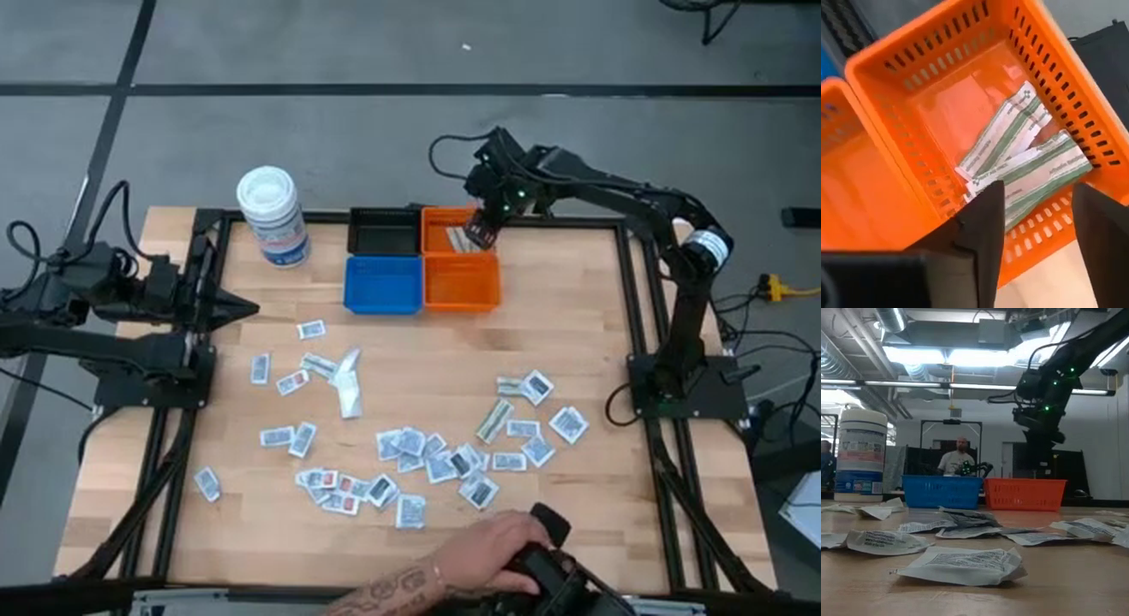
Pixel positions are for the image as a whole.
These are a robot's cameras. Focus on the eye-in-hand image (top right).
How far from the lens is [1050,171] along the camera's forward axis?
0.195 metres

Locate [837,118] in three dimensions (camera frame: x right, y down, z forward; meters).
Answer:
(-0.088, -0.023, 0.192)

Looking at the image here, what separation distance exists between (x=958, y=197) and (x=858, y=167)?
8.0cm

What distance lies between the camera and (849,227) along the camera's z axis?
21.8cm

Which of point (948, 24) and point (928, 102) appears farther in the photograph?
point (928, 102)

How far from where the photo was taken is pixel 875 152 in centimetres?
21.8

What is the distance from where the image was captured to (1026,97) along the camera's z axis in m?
0.200

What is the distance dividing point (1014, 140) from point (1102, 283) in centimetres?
13.3

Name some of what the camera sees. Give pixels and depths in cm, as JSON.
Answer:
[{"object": "small orange plastic bin", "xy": [1097, 140], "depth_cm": 16.8}]

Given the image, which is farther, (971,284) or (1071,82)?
(1071,82)

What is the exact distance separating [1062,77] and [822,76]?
0.138 metres

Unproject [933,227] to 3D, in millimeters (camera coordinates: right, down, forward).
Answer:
(-22, 40, 155)

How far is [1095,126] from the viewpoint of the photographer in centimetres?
16.2

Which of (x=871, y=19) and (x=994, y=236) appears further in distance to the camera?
(x=871, y=19)

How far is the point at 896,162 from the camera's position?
160 mm

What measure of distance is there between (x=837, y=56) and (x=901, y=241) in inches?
5.12

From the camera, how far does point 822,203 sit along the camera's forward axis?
0.725 ft

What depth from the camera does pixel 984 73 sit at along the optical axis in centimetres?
21.1
